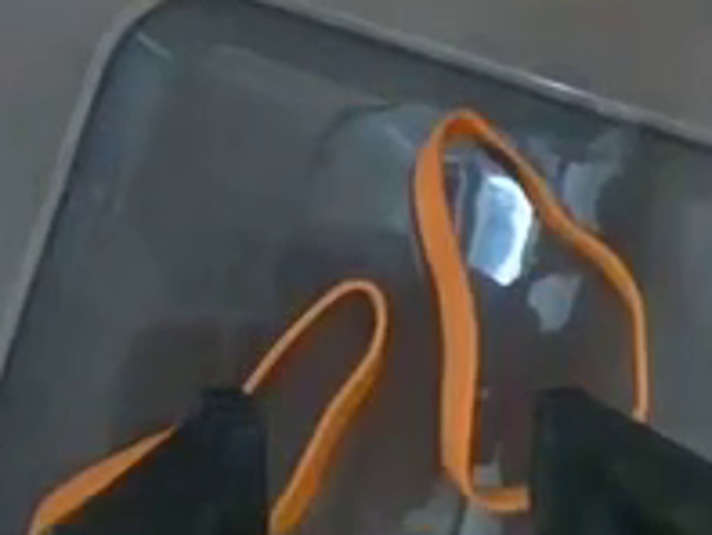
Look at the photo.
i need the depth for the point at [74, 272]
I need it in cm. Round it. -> 22 centimeters
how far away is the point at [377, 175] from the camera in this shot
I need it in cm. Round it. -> 22 centimeters
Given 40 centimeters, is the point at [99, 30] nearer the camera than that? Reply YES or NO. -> YES
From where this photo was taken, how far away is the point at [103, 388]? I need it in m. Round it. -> 0.22 meters
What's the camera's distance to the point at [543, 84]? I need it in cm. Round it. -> 22 centimeters
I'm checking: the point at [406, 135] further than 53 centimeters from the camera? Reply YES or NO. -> NO
